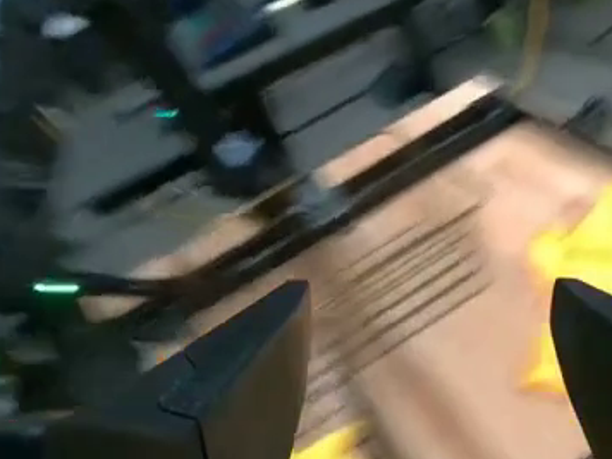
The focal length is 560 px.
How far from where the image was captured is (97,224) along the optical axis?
109.9 cm

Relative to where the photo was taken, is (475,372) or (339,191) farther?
(339,191)

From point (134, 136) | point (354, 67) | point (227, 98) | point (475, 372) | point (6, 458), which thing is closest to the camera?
point (6, 458)

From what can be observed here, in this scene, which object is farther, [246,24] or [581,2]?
[581,2]

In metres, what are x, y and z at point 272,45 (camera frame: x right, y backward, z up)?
(-0.059, -1.057, 0.345)

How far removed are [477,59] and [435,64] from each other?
255mm

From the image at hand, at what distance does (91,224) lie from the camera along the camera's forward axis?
1094 mm

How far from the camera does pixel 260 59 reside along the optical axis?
1027mm

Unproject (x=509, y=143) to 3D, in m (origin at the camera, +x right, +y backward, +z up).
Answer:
(0.287, -0.753, 0.121)

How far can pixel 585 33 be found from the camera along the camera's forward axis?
9.049 ft

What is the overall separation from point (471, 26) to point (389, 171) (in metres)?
2.910

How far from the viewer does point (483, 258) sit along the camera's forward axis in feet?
1.988

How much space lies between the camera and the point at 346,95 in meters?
3.191

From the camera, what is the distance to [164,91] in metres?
0.619

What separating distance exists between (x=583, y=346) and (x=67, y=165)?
1301 mm

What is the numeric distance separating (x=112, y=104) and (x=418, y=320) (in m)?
1.157

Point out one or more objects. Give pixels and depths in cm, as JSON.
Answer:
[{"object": "wooden table", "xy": [411, 361], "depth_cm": 54.5}]

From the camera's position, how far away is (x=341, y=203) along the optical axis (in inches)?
30.55
